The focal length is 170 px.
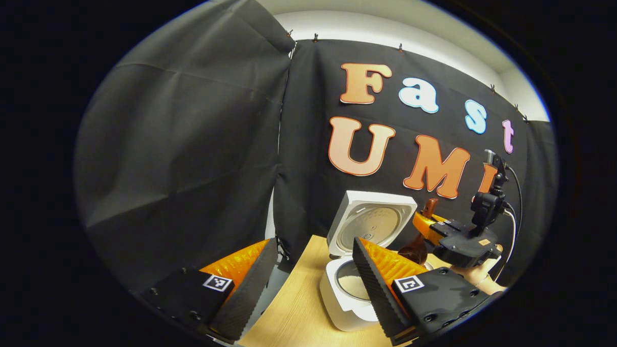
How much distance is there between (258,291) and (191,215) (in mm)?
474

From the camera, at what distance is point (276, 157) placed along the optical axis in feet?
2.930

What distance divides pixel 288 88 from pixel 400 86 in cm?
61.7

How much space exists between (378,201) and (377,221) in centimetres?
9.6

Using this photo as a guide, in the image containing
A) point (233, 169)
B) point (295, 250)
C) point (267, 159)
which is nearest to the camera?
point (233, 169)

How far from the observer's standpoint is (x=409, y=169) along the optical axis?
67.4 centimetres

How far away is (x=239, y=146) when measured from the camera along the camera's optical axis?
22.80 inches

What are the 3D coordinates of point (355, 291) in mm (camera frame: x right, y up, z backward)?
(145, -440, -381)

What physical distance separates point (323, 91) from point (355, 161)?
18.61 inches

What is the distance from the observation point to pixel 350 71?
0.695 m

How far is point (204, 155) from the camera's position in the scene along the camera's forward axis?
0.428 metres

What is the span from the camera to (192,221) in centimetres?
41.1

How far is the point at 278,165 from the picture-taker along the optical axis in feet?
2.964

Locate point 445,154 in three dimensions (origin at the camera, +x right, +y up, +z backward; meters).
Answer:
(0.687, 0.111, -0.591)

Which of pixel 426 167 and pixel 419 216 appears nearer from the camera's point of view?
pixel 419 216

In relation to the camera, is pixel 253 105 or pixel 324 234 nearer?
pixel 253 105

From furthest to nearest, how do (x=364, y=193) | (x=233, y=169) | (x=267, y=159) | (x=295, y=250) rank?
(x=295, y=250), (x=267, y=159), (x=233, y=169), (x=364, y=193)

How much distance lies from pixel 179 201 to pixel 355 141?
0.771m

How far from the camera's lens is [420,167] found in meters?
0.650

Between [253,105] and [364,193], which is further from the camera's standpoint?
[253,105]

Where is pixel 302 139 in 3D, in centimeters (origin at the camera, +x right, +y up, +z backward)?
(-3.4, 20.5, -85.5)

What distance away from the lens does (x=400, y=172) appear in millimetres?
691
